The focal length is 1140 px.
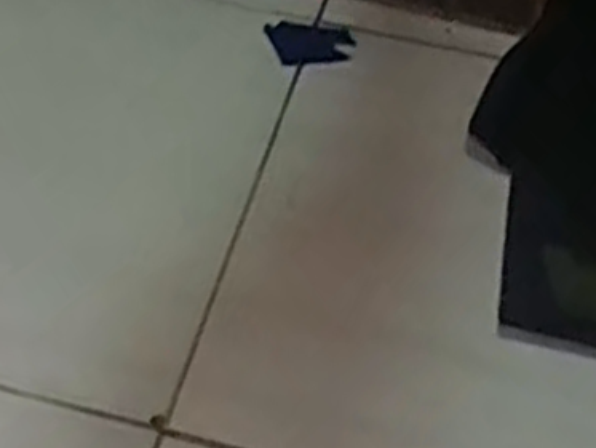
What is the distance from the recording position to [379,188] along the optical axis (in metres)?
0.777

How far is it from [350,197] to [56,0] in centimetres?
33.7

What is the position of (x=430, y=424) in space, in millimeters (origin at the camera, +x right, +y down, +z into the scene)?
(82, 124, 716)

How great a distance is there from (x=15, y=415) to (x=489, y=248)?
32.0 centimetres

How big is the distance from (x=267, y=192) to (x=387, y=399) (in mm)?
168

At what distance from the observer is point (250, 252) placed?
30.18 inches

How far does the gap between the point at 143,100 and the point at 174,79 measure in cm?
3.0

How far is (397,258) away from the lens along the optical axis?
2.457ft

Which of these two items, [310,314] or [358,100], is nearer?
[310,314]

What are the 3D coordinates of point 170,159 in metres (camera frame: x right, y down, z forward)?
(-0.094, -0.048, 0.839)

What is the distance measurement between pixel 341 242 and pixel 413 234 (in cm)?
4.8

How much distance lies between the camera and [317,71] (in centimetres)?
86.7

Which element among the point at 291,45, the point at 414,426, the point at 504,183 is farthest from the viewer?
the point at 291,45

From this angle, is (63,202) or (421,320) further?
(63,202)

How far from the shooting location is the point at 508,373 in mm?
708

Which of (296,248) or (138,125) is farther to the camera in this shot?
(138,125)

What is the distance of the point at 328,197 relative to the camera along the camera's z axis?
2.554 feet

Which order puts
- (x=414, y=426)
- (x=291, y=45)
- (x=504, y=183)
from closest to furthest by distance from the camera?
(x=414, y=426) → (x=504, y=183) → (x=291, y=45)

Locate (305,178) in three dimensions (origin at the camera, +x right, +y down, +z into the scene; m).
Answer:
(0.006, -0.032, 0.795)

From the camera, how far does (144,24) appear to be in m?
0.915

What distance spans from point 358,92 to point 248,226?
0.487 ft

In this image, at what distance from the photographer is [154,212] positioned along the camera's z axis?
2.643ft

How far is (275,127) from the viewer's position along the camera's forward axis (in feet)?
2.748
